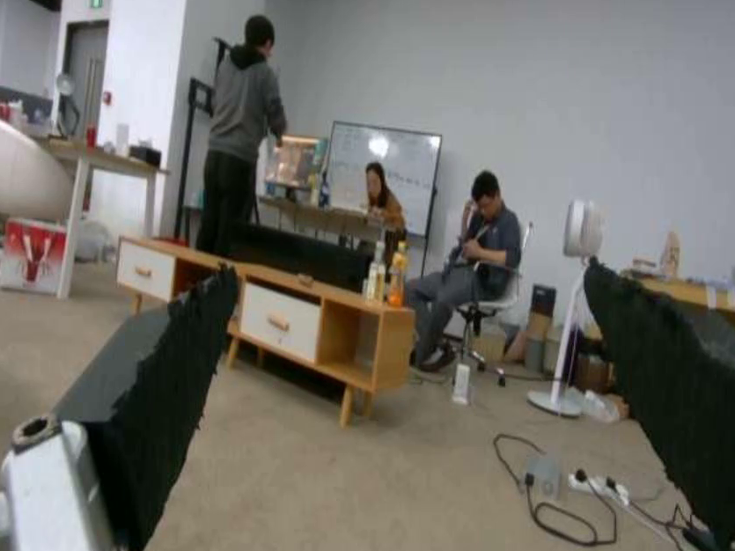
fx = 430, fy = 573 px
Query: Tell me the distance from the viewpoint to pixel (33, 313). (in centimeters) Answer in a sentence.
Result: Pixel (33, 313) is at a depth of 225.9 centimeters.
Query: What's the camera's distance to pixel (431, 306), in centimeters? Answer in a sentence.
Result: Pixel (431, 306) appears at a camera distance of 286.2 centimeters.
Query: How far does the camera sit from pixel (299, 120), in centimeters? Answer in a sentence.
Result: The distance from the camera to pixel (299, 120) is 575.4 centimeters.
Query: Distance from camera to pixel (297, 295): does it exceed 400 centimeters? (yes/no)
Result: no
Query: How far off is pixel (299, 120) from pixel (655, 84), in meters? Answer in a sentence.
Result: Between pixel (655, 84) and pixel (299, 120), the distance is 4.032 meters.
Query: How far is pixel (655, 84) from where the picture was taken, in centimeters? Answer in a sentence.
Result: Pixel (655, 84) is at a depth of 372.5 centimeters.
